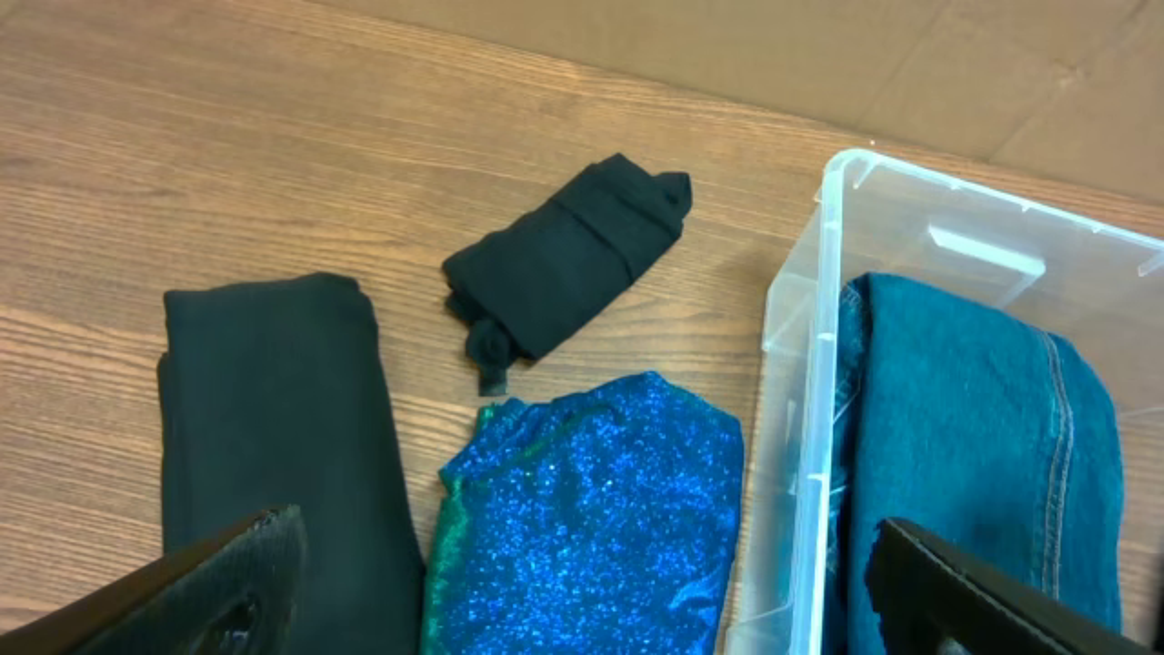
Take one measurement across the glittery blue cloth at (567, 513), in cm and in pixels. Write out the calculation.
Physical size ≈ 17.4 cm
Edges: (441, 513), (739, 513)
Size in pixels = 739 - 441 = 298 px
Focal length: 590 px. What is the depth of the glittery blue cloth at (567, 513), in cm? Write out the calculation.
Distance = focal length * physical size / size in pixels = 590 * 17.4 / 298 = 34.4 cm
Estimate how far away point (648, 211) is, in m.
0.466
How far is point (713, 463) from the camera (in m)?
0.362
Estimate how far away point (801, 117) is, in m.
0.607
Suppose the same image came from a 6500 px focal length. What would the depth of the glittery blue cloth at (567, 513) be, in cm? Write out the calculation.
Distance = focal length * physical size / size in pixels = 6500 * 17.4 / 298 = 379.5 cm
